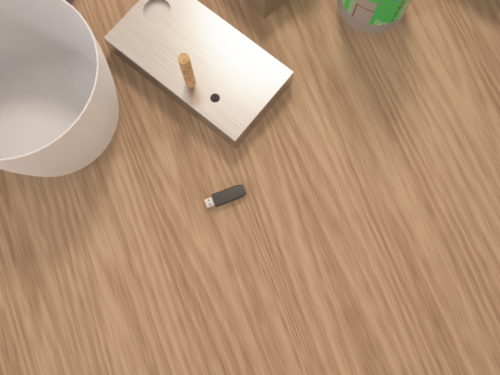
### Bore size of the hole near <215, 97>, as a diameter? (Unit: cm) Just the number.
0.8

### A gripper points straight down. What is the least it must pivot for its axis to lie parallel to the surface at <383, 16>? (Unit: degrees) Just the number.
0

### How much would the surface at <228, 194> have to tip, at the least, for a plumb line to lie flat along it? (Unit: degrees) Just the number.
90

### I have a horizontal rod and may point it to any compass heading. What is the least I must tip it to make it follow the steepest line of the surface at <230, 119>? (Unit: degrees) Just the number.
0

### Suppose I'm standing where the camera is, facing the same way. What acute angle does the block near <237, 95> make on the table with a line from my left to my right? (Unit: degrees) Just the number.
39

